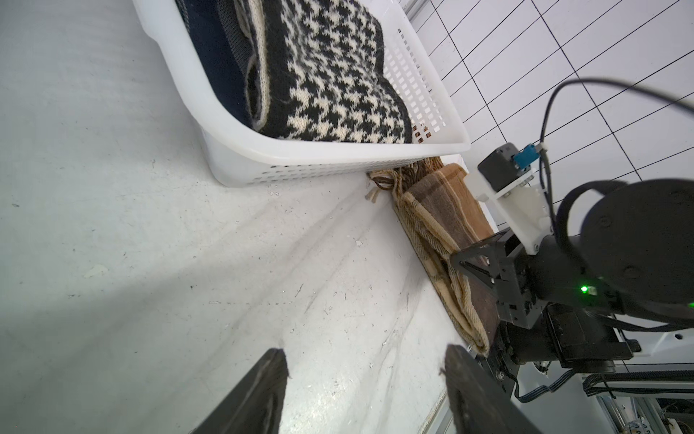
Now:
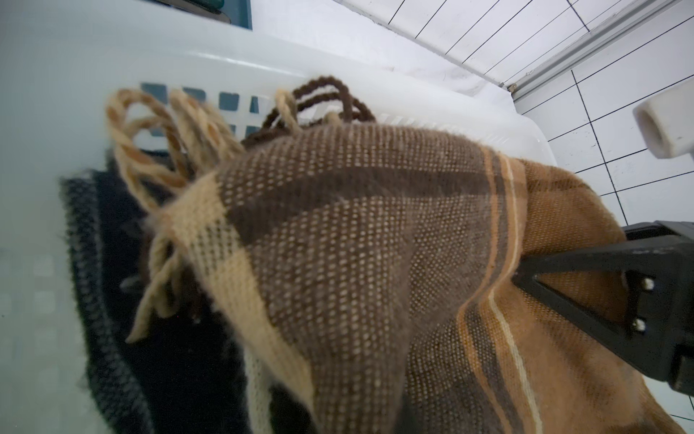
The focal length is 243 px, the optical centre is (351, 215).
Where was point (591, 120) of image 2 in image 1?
[449, 33]
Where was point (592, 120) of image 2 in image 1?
[449, 33]
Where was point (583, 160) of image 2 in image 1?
[448, 62]
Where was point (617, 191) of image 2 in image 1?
[471, 77]
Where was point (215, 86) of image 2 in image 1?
out of view
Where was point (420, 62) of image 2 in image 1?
out of view
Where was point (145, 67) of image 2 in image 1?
out of view
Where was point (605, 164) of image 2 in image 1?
[461, 61]
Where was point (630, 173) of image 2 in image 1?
[475, 61]
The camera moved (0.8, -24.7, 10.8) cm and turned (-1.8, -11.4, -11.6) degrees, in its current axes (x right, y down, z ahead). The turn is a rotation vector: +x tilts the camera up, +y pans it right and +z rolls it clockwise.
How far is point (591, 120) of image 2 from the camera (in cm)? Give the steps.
In image 1: (449, 33)
Lens distortion: small, but non-square pixels can throw off triangulation
Depth by eye ~ 48.8 cm
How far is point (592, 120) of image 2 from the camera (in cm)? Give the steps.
In image 1: (449, 33)
Lens distortion: small, but non-square pixels can throw off triangulation
Depth by eye ~ 48.7 cm
